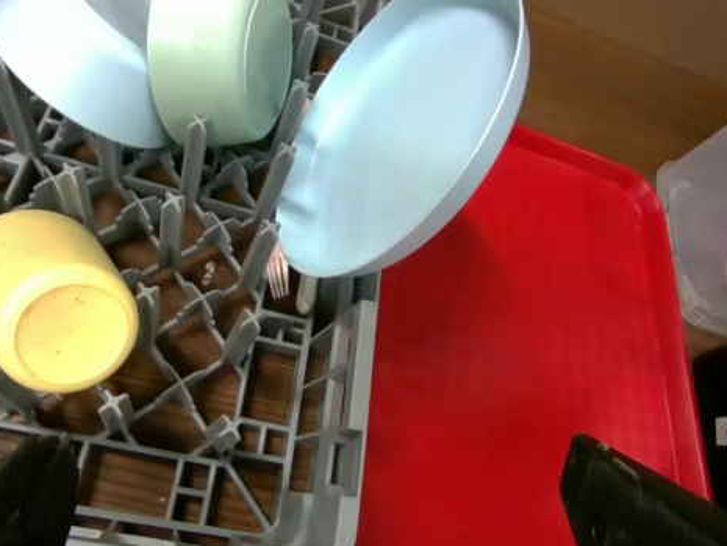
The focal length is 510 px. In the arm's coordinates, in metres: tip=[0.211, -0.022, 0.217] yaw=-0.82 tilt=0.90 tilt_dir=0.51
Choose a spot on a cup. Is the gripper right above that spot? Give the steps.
Cup: pixel (46, 305)
Spot straight below the gripper: (207, 485)
Gap right in the image ≈ -0.079 m
Gap up in the image ≈ 0.061 m
Image right, in the arm's axes = (cos(yaw), sin(yaw)) = (cos(-0.82), sin(-0.82)) = (0.682, -0.731)
Image up, in the arm's axes = (-sin(yaw), cos(yaw)) = (0.731, 0.682)
Move = gap right × image right + gap up × image up = -0.079 × (0.682, -0.731) + 0.061 × (0.731, 0.682) = (-0.009, 0.099) m
Goal = tip + move = (0.211, -0.022) + (-0.009, 0.099) = (0.202, 0.077) m
Distance to move = √((-0.009)² + 0.099²) = 0.099 m
Lined up (within 0.02 m)? 0.099 ≥ 0.02, so no
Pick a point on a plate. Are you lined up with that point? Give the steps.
Plate: pixel (421, 143)
Spot straight below the gripper: (207, 485)
Gap right in the image ≈ 0.089 m
Gap up in the image ≈ 0.176 m
Image right, in the arm's axes = (cos(yaw), sin(yaw)) = (cos(-0.82), sin(-0.82)) = (0.682, -0.731)
Image up, in the arm's axes = (-sin(yaw), cos(yaw)) = (0.731, 0.682)
Move = gap right × image right + gap up × image up = 0.089 × (0.682, -0.731) + 0.176 × (0.731, 0.682) = (0.189, 0.055) m
Goal = tip + move = (0.211, -0.022) + (0.189, 0.055) = (0.400, 0.033) m
Distance to move = √(0.189² + 0.055²) = 0.197 m
Lined up (within 0.02 m)? 0.197 ≥ 0.02, so no
